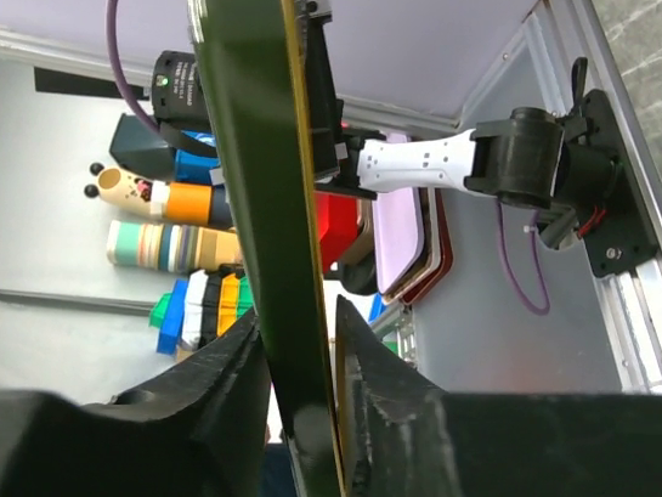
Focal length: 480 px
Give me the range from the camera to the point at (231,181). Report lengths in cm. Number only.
8.0
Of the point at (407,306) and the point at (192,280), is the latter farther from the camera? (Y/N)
Y
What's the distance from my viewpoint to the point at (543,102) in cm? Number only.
61.1
